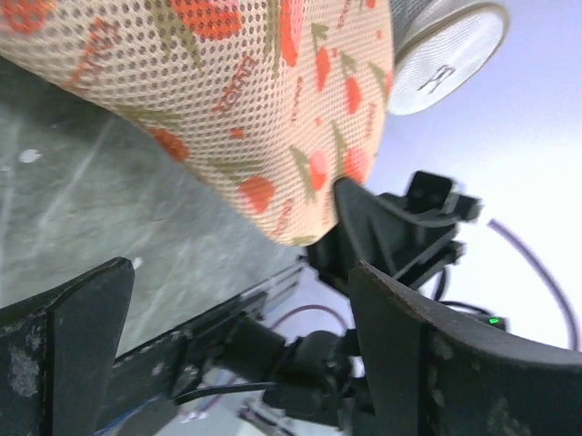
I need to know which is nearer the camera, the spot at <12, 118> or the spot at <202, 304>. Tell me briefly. The spot at <12, 118> is nearer.
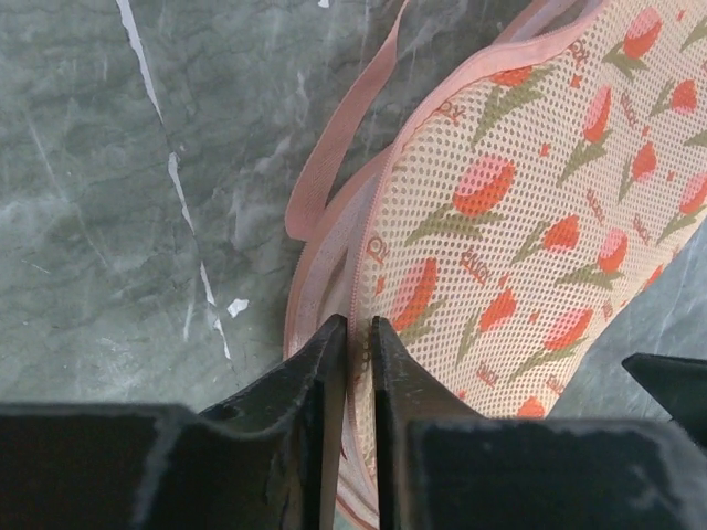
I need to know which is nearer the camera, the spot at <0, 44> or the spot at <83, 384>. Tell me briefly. The spot at <0, 44> is nearer.
